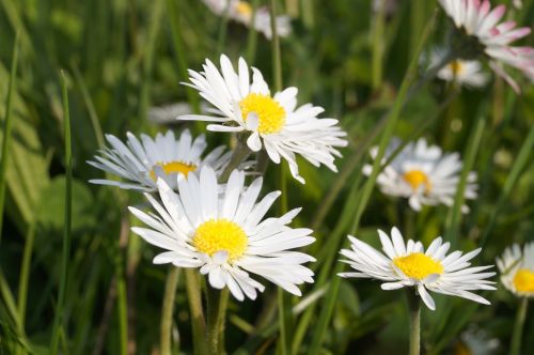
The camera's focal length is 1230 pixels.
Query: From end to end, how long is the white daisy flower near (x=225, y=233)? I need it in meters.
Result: about 0.024 m
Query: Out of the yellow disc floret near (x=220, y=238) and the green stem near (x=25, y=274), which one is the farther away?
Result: the green stem
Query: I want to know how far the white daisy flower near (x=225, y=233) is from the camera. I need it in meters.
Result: about 0.157 m
